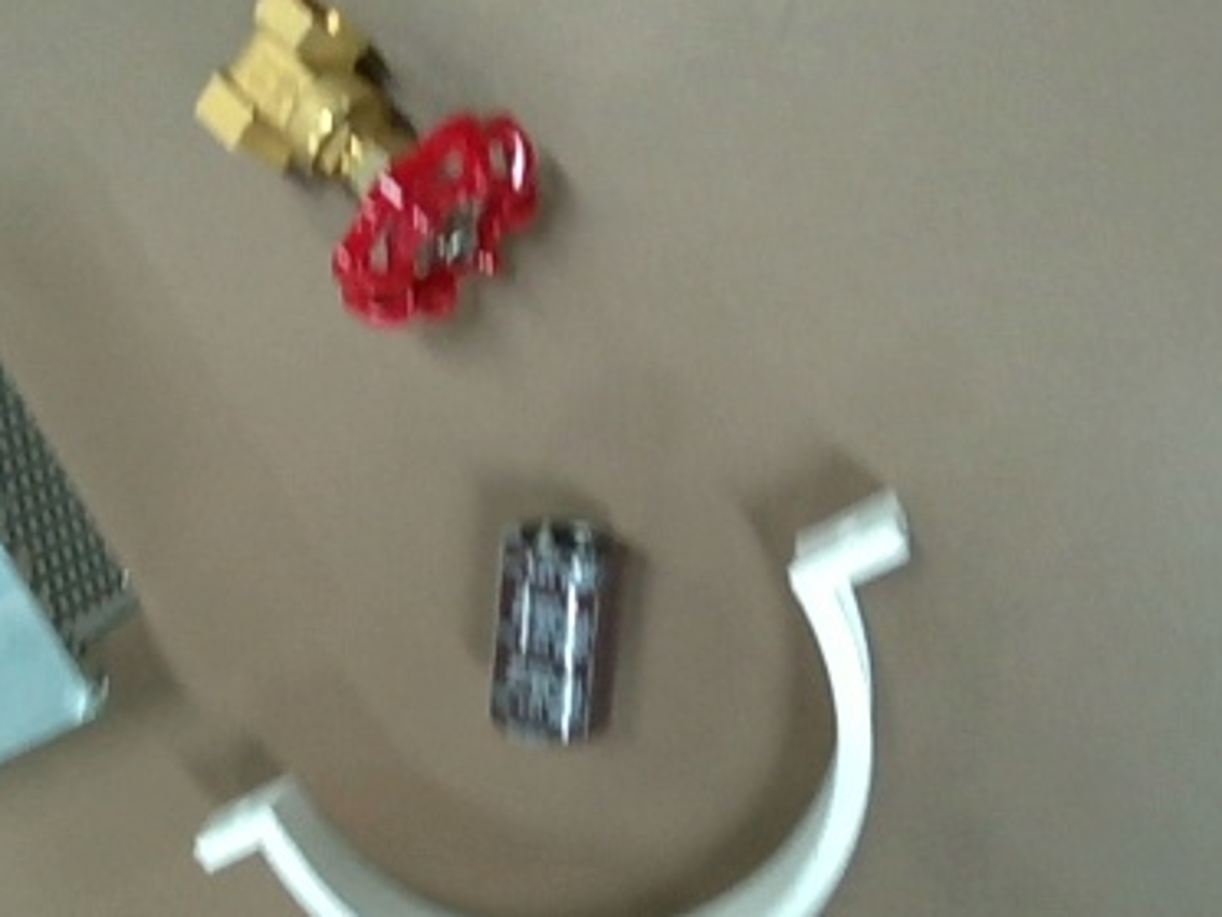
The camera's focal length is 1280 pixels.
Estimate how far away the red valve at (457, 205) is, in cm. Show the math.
Real size ≈ 5.0 cm
Edges: (353, 310), (527, 136)
Size in pixels = sqrt((527 - 353)^2 + (310 - 136)^2) = 246 px
Depth = focal length * real size / size in pixels = 1280 * 5.0 / 246 = 26.0 cm
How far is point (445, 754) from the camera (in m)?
0.339
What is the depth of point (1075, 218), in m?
0.264
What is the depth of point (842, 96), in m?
0.268
